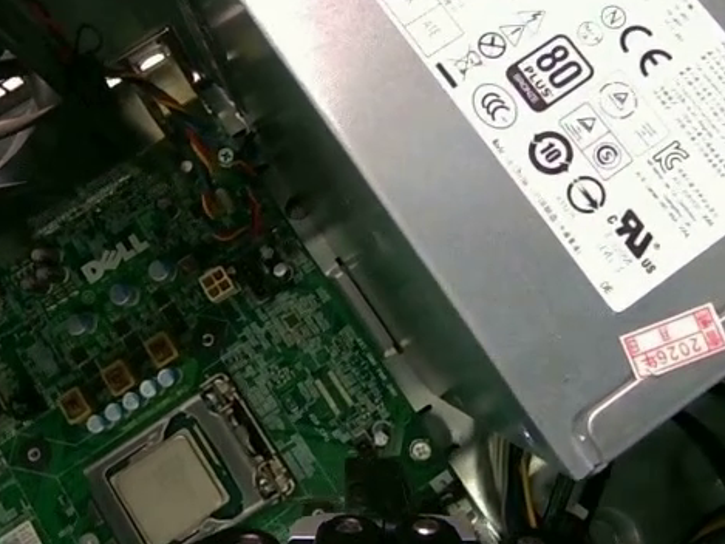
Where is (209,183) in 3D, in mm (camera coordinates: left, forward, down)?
(60, 236, -35)

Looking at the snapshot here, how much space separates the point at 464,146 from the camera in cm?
9.4

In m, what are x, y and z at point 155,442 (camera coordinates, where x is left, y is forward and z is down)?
(0.075, 0.221, 0.062)

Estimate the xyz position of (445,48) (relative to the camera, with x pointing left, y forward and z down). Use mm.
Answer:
(-13, 96, -36)

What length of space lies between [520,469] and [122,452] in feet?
0.465

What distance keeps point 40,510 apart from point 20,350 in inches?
2.33

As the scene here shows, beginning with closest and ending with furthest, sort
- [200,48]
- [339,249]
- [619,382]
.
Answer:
[619,382], [200,48], [339,249]

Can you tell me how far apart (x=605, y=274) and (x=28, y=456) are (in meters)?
0.217

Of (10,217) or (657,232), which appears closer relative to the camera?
(657,232)

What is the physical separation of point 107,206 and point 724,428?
0.255 meters

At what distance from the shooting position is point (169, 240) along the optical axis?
0.235m

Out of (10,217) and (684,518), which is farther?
(684,518)

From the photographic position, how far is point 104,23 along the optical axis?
0.181 m

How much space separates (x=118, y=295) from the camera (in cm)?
22.3

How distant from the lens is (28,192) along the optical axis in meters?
0.180

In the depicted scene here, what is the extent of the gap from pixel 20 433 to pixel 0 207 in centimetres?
9.2

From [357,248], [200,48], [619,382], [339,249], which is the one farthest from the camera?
[339,249]

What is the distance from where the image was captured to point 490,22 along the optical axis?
0.097m

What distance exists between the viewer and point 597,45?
97 mm

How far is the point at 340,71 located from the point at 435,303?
4.2 cm

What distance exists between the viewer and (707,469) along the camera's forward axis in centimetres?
24.3

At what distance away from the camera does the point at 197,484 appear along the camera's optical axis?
220 millimetres

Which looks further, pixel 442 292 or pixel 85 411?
pixel 85 411
